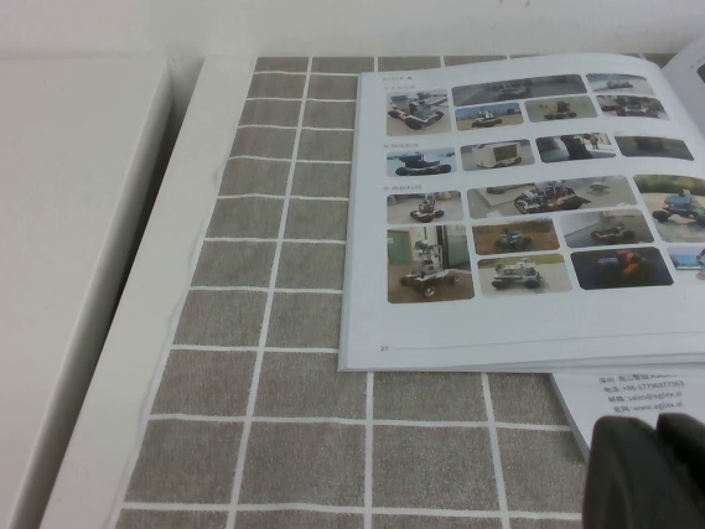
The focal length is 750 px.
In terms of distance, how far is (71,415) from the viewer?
13.43 inches

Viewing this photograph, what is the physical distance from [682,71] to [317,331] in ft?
1.181

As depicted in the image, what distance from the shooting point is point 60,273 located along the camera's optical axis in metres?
0.400

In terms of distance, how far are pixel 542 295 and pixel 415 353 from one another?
72mm

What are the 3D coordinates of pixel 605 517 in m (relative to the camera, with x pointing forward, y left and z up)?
(0.102, -0.035, -0.035)

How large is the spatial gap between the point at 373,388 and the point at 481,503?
0.071m

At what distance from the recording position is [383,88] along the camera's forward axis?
0.560 meters

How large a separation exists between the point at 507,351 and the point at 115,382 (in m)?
0.179

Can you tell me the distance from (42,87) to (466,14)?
0.324 meters

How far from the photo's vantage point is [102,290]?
0.402 meters

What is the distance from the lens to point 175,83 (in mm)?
616

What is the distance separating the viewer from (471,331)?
0.352 meters

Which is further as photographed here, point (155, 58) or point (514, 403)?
point (155, 58)

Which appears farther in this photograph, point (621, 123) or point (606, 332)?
point (621, 123)

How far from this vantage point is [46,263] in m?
0.407

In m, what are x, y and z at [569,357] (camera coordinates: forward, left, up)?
(0.333, -0.097, -0.042)

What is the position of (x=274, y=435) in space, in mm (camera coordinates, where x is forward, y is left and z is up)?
(313, 33, -72)

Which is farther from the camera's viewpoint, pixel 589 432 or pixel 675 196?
pixel 675 196

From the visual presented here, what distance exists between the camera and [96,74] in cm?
58.6

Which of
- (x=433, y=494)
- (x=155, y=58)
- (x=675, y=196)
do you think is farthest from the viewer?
(x=155, y=58)

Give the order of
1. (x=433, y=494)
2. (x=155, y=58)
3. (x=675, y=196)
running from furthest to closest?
(x=155, y=58) > (x=675, y=196) > (x=433, y=494)

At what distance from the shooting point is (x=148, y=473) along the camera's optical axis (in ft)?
0.983

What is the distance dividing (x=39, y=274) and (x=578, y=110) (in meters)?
0.353
